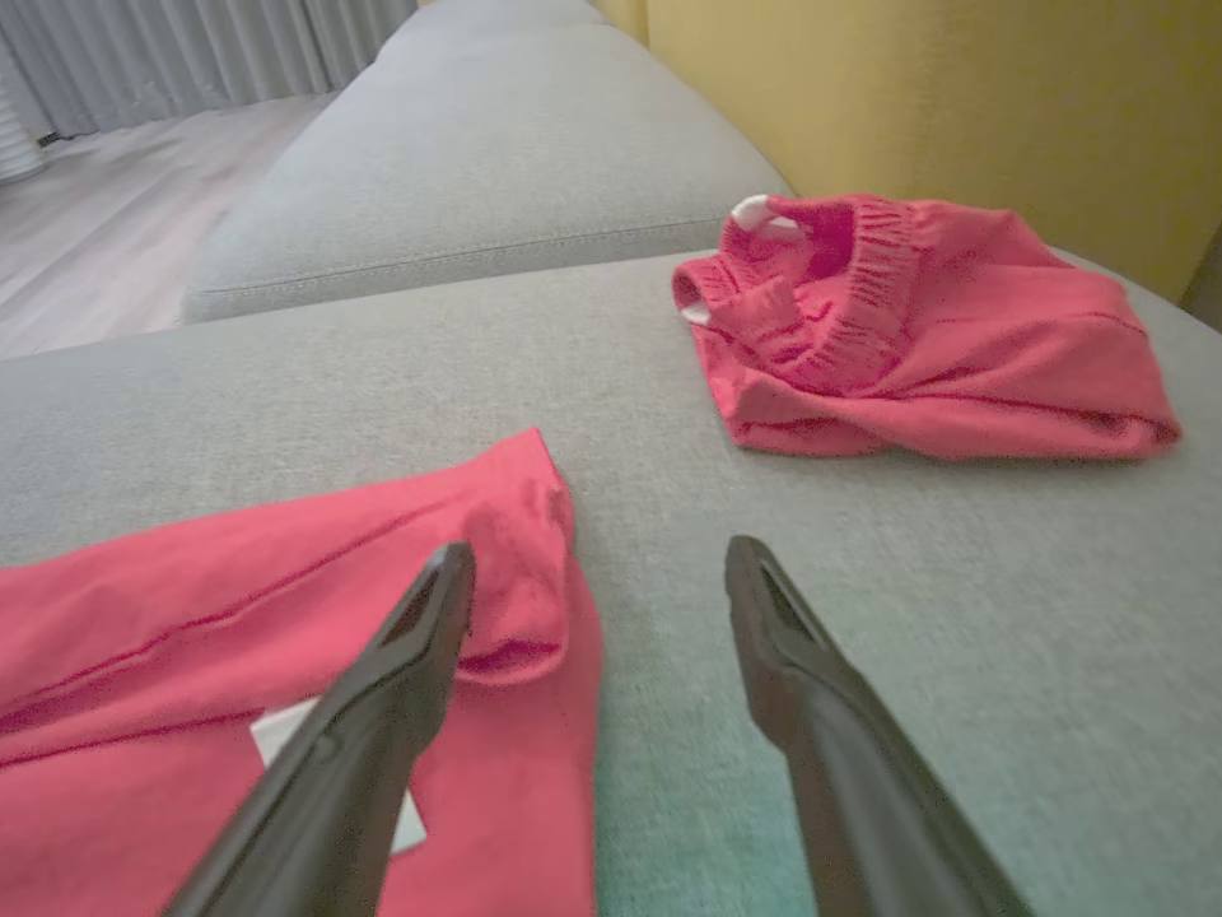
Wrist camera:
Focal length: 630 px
Prompt: How broad is the bunched garment? (Unit: cm)
Response: roughly 8.0 cm

